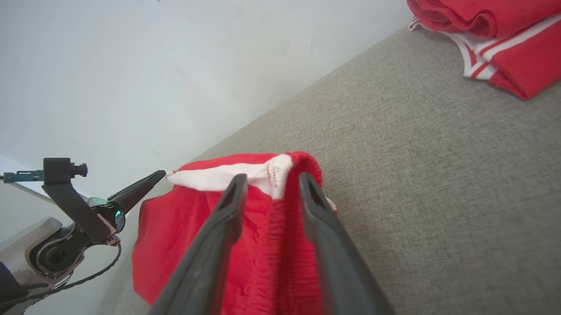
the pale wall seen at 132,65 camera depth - 17in
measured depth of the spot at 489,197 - 4in
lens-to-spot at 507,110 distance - 4in
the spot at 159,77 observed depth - 18in
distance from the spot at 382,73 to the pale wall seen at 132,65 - 20in
